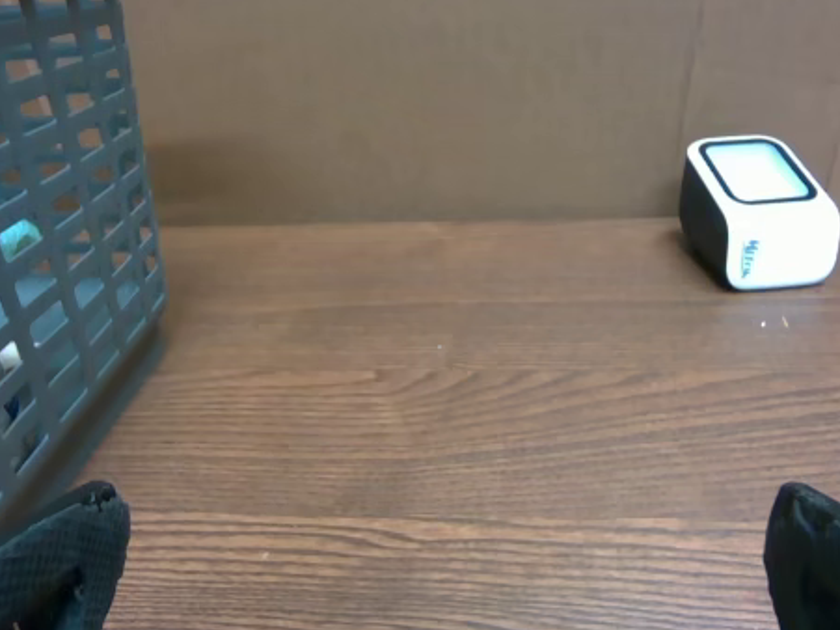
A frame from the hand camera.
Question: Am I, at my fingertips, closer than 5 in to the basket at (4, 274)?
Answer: no

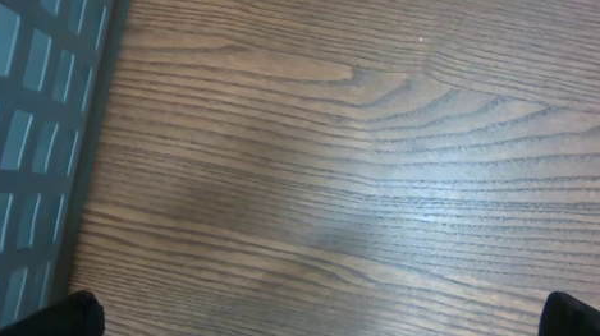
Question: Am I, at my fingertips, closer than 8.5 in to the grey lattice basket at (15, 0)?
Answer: yes

